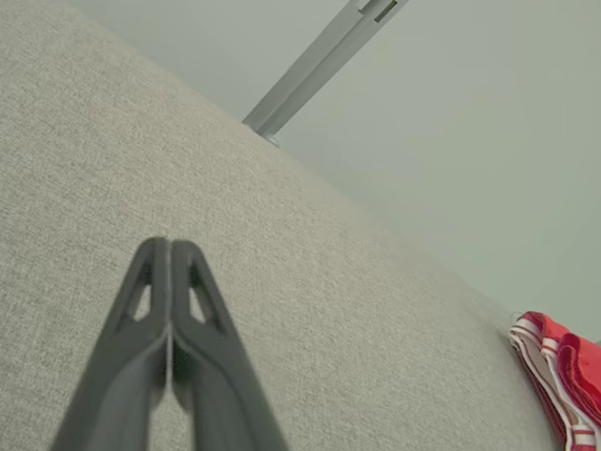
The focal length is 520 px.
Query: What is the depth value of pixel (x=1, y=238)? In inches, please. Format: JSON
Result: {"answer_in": 7.3}
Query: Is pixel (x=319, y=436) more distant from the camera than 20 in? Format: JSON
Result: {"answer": false}
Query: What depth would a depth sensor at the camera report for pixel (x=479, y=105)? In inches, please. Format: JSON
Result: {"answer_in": 33.8}
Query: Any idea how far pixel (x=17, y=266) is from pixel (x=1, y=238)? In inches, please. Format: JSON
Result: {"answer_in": 0.6}
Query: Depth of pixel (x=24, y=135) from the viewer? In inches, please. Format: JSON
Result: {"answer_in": 9.1}
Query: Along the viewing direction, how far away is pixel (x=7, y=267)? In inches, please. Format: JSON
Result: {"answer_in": 7.1}
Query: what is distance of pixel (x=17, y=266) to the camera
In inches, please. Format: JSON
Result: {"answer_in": 7.3}
